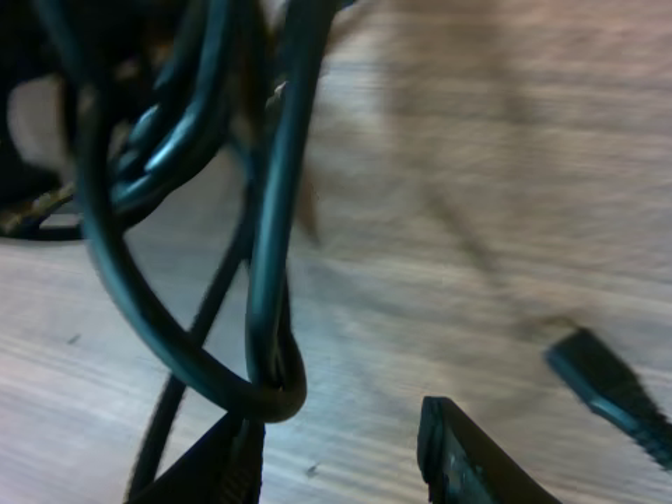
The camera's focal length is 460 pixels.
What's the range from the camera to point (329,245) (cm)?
15.2
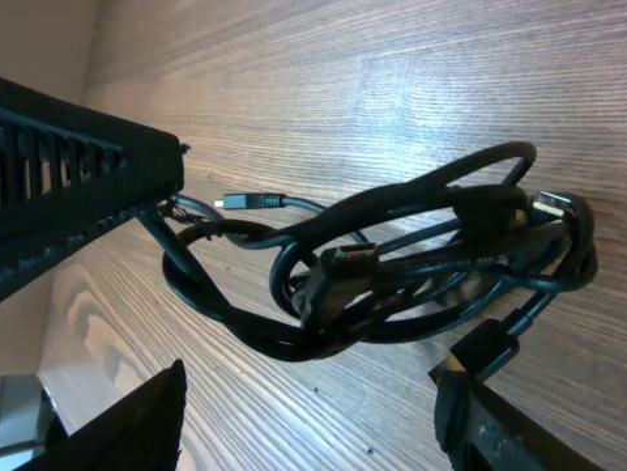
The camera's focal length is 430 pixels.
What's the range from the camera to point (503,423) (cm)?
6.8
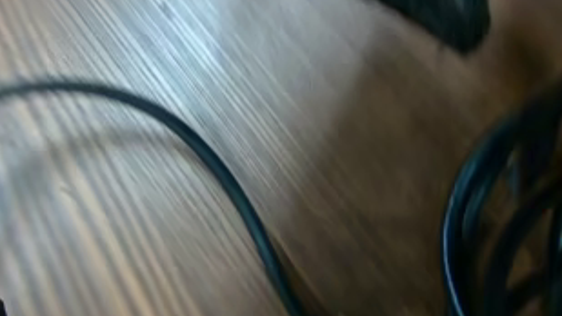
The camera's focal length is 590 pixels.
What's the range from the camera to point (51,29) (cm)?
24.1
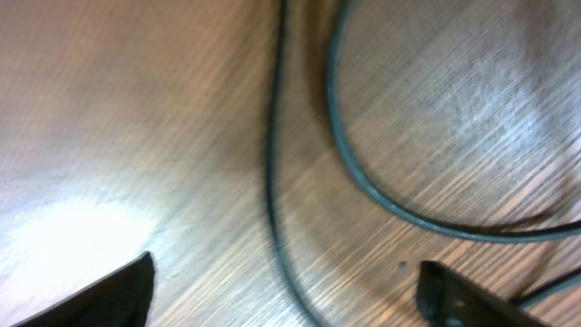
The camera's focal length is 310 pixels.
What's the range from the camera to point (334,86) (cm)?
11.5
